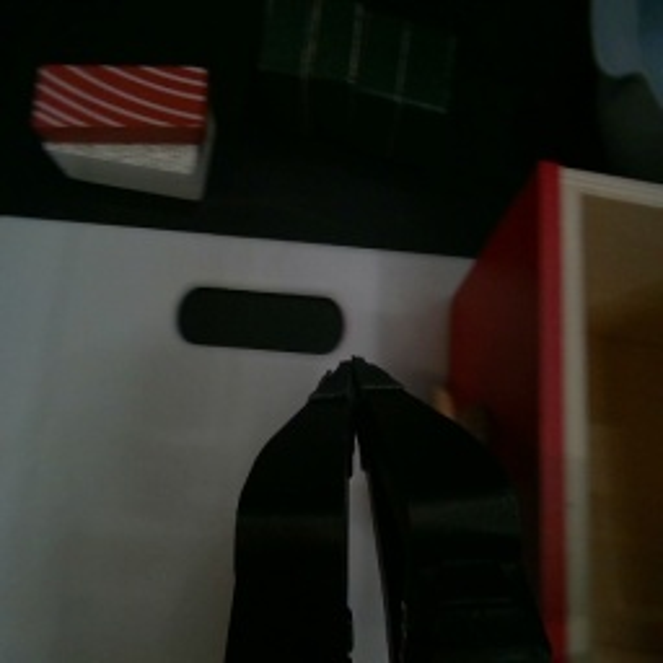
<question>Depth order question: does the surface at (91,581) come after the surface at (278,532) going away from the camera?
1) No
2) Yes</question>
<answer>2</answer>
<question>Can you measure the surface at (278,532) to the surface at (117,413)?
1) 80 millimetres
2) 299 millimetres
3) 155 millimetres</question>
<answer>3</answer>
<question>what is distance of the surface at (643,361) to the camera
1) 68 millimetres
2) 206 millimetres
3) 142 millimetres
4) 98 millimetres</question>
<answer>2</answer>
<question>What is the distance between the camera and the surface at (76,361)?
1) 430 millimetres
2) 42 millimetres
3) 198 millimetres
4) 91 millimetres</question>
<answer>3</answer>
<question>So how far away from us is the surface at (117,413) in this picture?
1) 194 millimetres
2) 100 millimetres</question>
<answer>1</answer>
